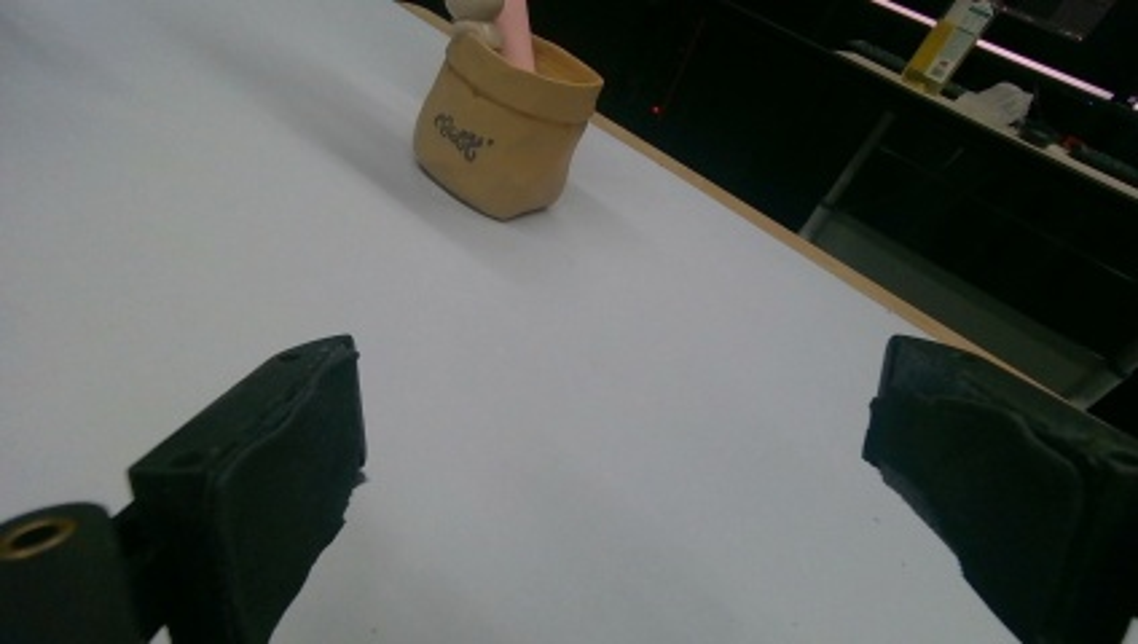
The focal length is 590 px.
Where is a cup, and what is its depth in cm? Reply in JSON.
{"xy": [500, 127], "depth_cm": 27.5}
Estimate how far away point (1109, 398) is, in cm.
149.8
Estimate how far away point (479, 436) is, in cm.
19.0
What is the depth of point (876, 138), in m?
1.463
